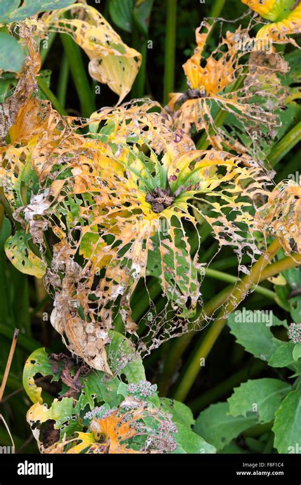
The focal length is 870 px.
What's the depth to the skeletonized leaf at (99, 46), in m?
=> 1.095 m.
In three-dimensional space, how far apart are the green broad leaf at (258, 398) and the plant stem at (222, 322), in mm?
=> 104 mm.
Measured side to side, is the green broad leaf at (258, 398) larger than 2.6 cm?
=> Yes.
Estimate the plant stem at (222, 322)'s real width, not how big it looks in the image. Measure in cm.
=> 1.3 cm.
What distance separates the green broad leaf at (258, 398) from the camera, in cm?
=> 108.2 cm.
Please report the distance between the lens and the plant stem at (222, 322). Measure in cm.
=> 109.6 cm.
